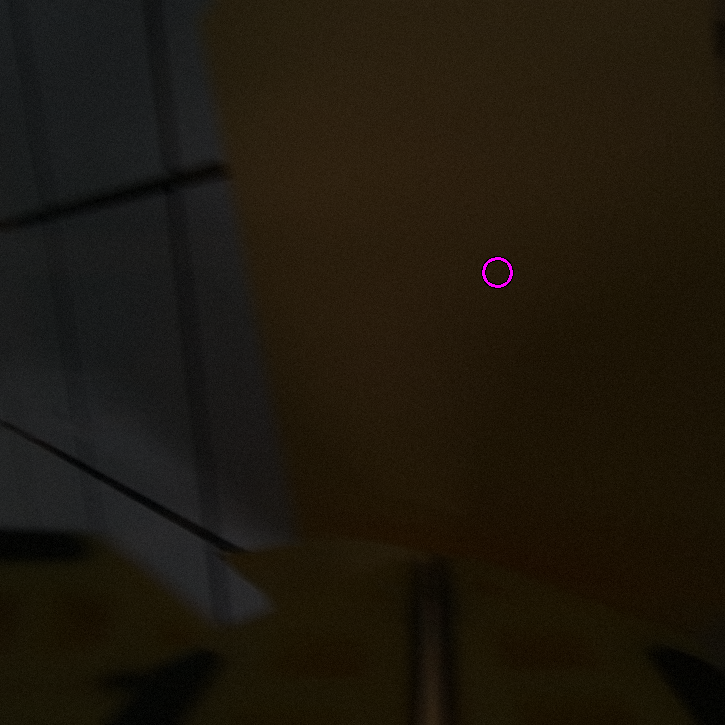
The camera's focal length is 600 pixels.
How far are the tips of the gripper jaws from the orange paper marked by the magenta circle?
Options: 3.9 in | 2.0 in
2.0 in
